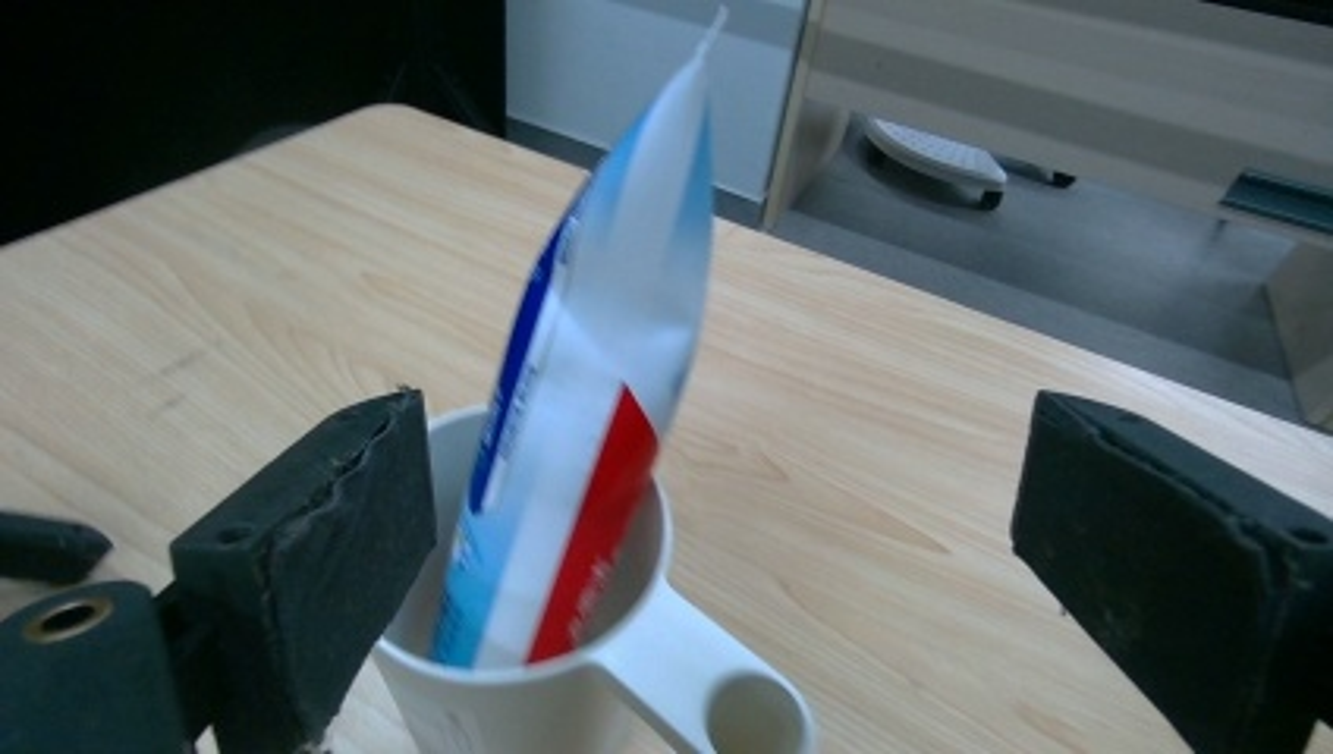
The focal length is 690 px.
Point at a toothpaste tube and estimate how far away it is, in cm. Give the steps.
Location: (598, 356)
Edges: (517, 321), (687, 370)
Apparent size = sqrt((687 - 517)**2 + (370 - 321)**2) = 177 px
Physical size ~ 3.9 cm
Depth = focal length * physical size / apparent size = 690 * 3.9 / 177 = 15.2 cm
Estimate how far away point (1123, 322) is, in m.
1.503
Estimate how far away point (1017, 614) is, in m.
0.263
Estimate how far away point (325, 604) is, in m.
0.067
